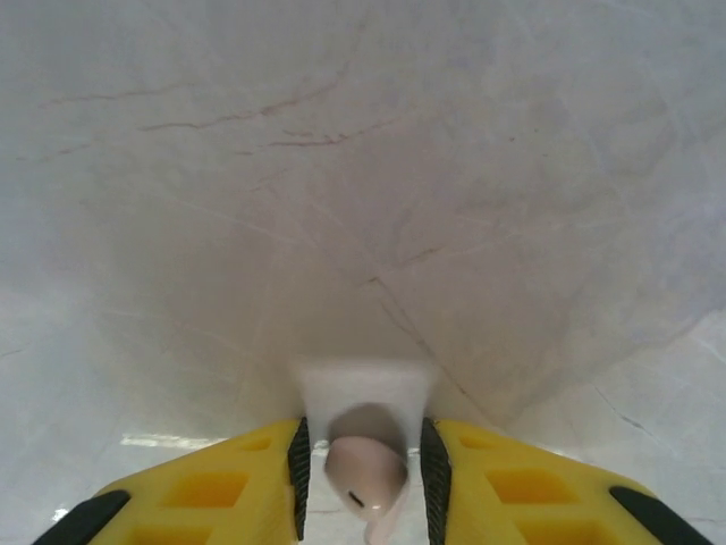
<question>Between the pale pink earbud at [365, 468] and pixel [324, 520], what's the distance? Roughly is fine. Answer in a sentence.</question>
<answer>That's roughly 3 cm.</answer>
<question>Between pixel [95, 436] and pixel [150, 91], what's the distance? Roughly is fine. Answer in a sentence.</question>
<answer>That's roughly 7 cm.</answer>
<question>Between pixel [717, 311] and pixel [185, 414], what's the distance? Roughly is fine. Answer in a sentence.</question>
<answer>That's roughly 10 cm.</answer>
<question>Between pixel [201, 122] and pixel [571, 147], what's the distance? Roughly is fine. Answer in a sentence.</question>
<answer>That's roughly 5 cm.</answer>
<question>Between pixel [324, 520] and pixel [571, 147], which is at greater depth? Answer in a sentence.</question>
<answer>Pixel [324, 520] lies farther out.</answer>
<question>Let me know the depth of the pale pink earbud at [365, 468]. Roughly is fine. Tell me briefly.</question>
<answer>Estimated at 9 cm.</answer>
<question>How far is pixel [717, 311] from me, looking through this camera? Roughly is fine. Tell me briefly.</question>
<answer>About 8 cm from the camera.</answer>
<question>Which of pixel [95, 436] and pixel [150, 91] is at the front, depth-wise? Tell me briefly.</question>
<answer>Pixel [150, 91], I think.</answer>
